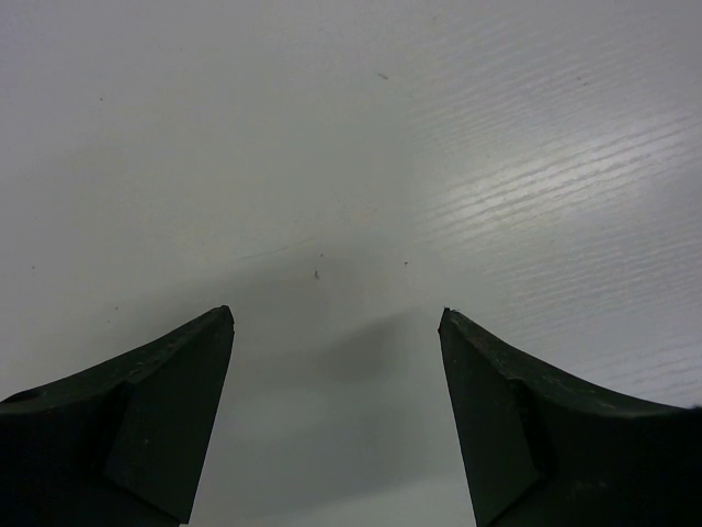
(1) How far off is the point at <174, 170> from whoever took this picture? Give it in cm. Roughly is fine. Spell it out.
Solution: Twenty centimetres
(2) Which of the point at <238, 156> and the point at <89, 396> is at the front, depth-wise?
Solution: The point at <89, 396>
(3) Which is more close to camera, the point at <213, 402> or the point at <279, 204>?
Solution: The point at <213, 402>
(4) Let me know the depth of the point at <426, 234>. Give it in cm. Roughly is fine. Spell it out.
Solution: Nineteen centimetres
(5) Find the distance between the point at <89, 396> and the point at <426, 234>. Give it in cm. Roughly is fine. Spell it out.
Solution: Fifteen centimetres
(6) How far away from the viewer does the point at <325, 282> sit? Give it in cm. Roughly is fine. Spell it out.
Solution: Twenty centimetres
